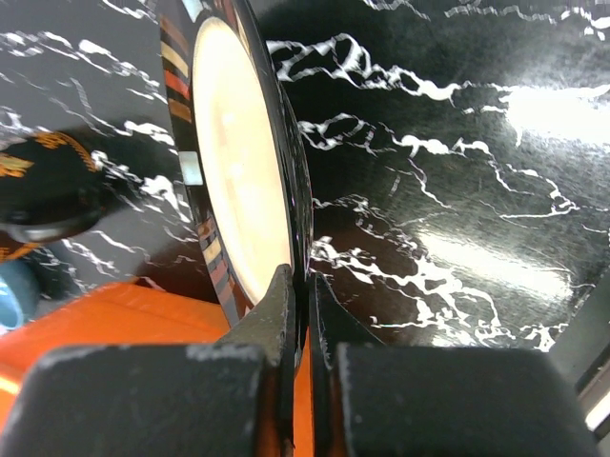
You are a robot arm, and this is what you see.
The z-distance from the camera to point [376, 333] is 0.09m.
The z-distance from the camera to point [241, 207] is 0.22m.
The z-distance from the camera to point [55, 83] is 0.36m.
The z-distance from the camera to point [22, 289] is 0.49m.
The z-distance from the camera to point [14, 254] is 0.33m.
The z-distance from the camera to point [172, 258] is 0.39m.
